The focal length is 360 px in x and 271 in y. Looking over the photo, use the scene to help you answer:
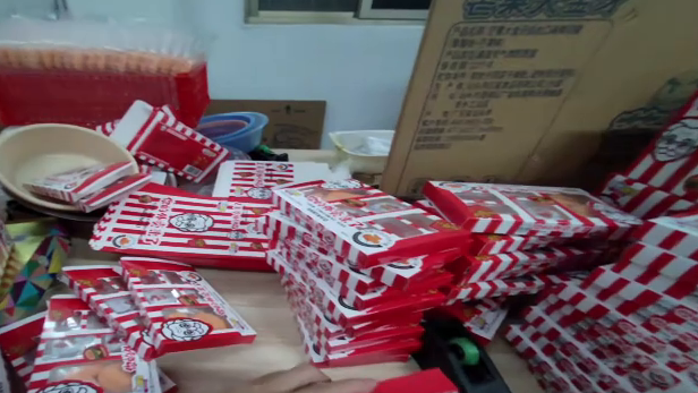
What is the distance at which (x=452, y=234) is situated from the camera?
39.5cm

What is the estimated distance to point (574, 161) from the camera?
0.64 meters

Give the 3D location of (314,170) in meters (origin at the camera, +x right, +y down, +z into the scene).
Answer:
(-0.086, -0.081, 0.880)

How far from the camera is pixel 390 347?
0.45 meters

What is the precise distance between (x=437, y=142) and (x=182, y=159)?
1.785 ft

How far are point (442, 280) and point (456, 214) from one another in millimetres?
102

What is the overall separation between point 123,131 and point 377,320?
2.297 ft

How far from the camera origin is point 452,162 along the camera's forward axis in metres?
0.58

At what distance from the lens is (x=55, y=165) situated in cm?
60.9

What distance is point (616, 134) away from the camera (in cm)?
63.1

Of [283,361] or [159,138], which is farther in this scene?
[159,138]

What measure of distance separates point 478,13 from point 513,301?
0.47m

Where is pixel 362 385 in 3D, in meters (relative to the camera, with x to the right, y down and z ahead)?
(0.011, 0.167, 0.225)

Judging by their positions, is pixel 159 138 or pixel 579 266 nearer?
pixel 579 266

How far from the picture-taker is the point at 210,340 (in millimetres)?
376

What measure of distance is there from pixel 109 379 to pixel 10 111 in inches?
32.34

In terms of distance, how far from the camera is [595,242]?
52.3cm

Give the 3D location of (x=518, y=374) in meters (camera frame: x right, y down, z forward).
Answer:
(0.219, 0.312, 0.495)

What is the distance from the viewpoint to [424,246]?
375 mm

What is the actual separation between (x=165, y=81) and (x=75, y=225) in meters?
0.44
